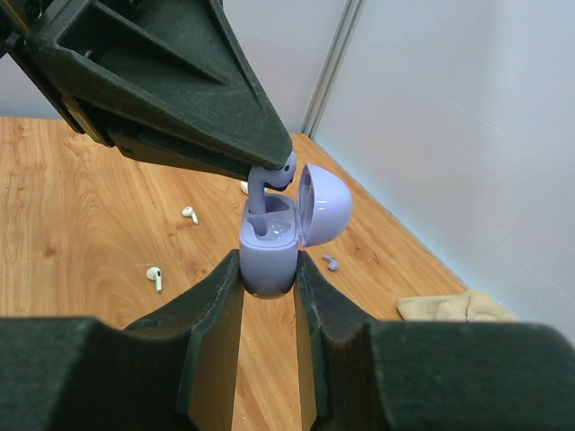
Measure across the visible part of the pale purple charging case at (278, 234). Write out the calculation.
True span ≈ 4.8 cm
Edges: (241, 276), (332, 174)
Span in pixels = √((332 − 241)² + (276 − 174)²) = 137 px
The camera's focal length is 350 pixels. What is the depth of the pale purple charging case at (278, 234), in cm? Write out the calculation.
Distance = focal length × true span / span in pixels = 350 × 4.8 / 137 = 12.3 cm
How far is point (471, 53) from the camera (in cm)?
59.0
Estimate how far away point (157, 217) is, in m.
0.51
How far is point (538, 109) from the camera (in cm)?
51.7
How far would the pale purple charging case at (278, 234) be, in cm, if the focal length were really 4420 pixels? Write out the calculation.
Distance = focal length × true span / span in pixels = 4420 × 4.8 / 137 = 154.9 cm
